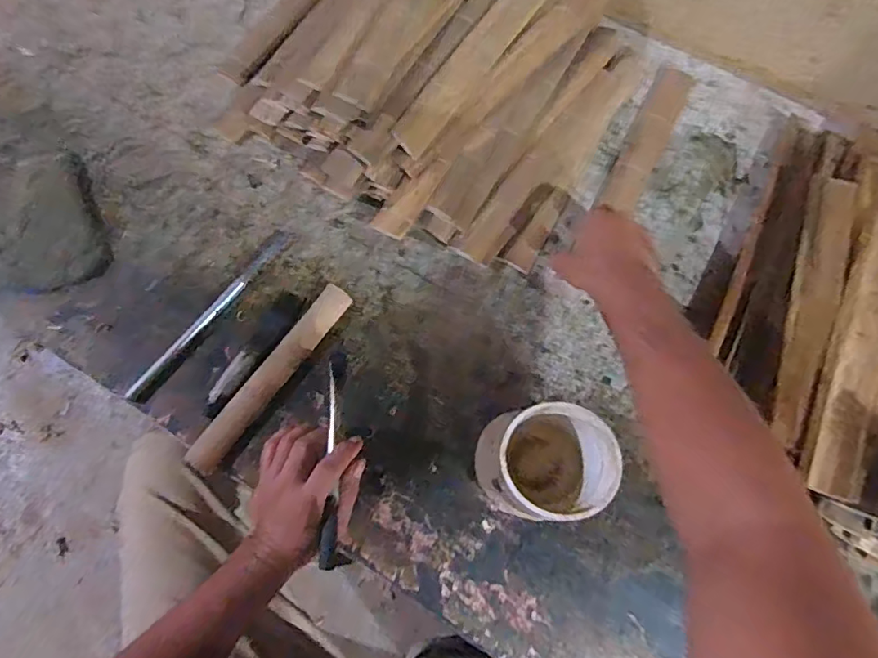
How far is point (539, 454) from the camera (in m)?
0.436
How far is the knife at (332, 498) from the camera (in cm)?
48.0
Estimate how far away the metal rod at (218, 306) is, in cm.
57.9
